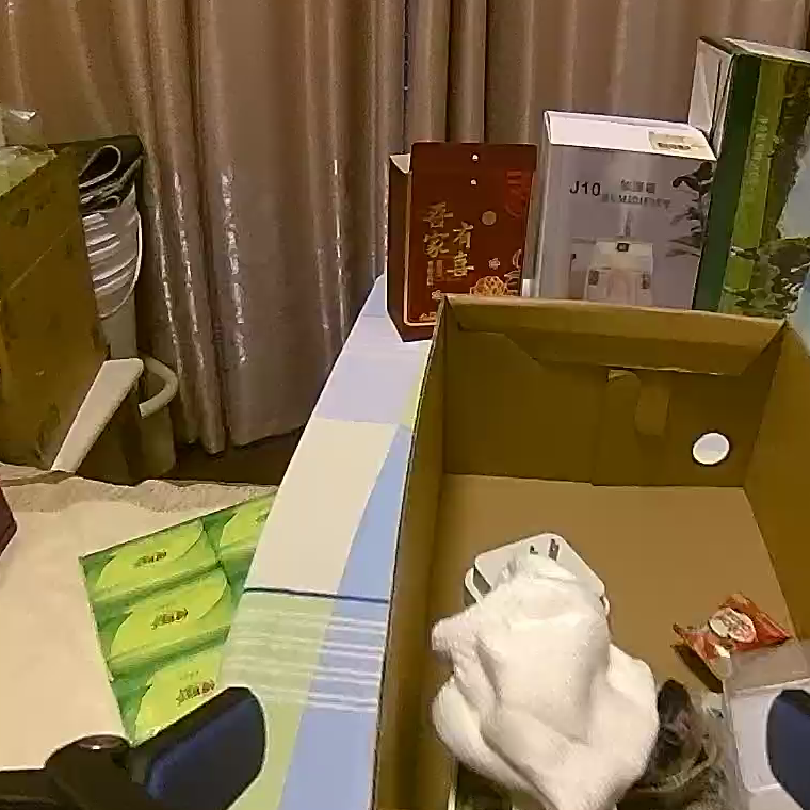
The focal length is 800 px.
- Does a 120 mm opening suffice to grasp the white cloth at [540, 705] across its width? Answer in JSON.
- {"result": true}
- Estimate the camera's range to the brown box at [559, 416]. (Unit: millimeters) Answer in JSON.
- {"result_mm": 493}
